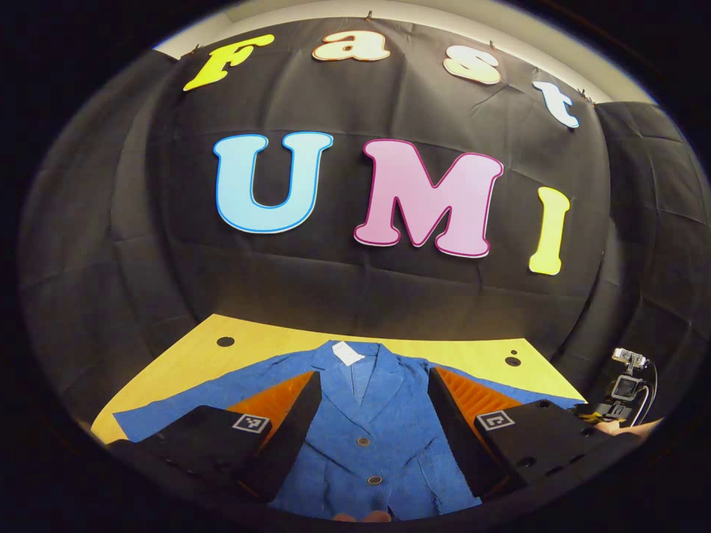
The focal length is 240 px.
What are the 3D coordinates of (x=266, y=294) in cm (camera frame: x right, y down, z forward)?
(-25.7, 8.9, 64.2)

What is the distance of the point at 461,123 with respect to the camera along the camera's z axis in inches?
18.73

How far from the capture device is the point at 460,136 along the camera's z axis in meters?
0.487

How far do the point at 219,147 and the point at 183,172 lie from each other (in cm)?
13.8

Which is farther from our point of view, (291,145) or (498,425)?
(291,145)

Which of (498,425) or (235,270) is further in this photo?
(235,270)

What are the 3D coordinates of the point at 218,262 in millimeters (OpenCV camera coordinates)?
(-395, -15, 598)

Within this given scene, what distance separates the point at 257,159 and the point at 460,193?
53.2cm

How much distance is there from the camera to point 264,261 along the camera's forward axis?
2.003 ft

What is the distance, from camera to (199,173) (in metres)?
0.505

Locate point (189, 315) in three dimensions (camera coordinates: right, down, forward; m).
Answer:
(-0.581, 0.188, 0.663)

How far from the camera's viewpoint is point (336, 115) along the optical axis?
50.5 cm

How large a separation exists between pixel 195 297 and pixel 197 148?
51.4cm

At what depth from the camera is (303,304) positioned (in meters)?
0.664

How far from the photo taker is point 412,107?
18.93 inches

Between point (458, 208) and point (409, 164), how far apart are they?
177 millimetres

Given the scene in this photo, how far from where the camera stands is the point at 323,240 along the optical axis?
0.611 meters

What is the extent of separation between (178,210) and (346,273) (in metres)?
0.549

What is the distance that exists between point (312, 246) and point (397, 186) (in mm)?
277

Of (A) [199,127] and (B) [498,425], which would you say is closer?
(B) [498,425]

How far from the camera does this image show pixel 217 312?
64.7 cm
